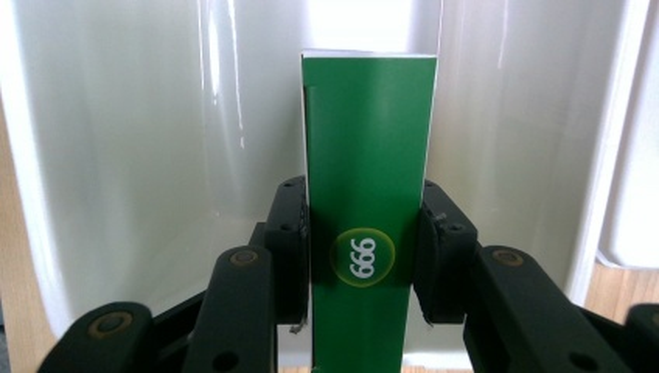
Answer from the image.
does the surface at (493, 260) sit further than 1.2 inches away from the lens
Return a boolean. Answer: True
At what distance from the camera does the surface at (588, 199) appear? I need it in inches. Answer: 8.9
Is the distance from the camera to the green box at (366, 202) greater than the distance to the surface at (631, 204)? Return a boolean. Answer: False
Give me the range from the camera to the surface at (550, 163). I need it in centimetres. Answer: 23.0
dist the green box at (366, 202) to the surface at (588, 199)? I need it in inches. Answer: 8.6
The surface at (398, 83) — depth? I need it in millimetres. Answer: 75
